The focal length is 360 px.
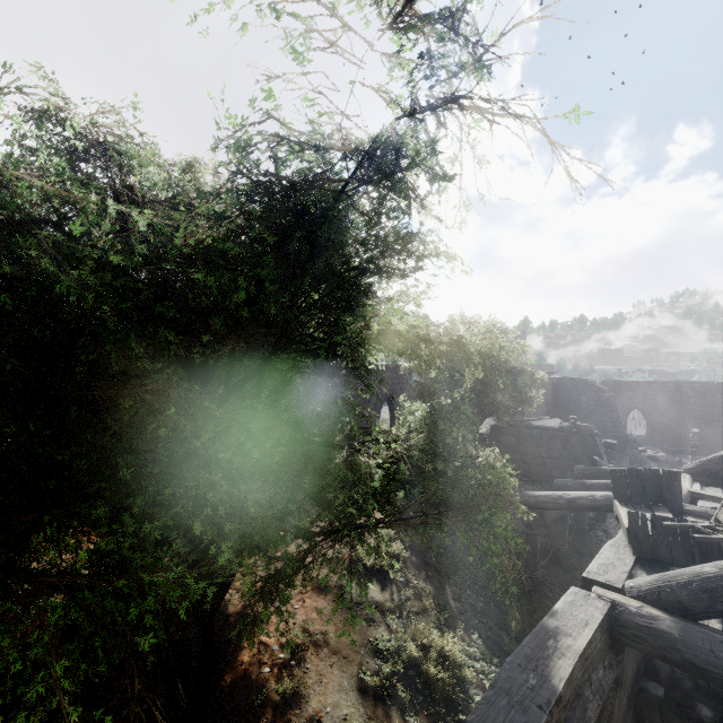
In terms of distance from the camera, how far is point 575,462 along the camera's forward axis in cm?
1574

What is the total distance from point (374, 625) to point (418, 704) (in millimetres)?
1388

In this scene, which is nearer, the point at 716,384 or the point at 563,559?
the point at 563,559

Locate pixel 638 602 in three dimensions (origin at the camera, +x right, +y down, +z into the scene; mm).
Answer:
(2844, 2473, 3707)

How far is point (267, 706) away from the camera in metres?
5.11

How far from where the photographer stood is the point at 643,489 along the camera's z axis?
22.1 feet

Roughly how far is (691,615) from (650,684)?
4728 mm

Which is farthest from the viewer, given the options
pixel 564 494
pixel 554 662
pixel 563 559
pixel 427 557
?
pixel 563 559

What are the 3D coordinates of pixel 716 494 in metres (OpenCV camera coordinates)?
(8.17, 3.05, 8.31)

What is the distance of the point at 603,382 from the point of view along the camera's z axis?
39.7 meters

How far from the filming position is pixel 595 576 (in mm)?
4301

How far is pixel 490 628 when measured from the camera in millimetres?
7383

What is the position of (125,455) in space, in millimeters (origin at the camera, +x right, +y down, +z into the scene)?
(-1656, 663, 2541)

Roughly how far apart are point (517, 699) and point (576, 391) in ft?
117

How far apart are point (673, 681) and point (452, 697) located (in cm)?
435

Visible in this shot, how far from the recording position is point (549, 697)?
253cm

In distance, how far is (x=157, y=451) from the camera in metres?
2.56

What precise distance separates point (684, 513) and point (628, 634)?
495 cm

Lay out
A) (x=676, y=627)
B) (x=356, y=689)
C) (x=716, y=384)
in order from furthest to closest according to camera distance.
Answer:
(x=716, y=384) > (x=356, y=689) > (x=676, y=627)

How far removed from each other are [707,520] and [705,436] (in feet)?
125

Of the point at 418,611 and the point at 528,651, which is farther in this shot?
the point at 418,611

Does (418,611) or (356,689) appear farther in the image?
(418,611)

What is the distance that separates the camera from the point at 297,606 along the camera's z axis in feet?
22.4
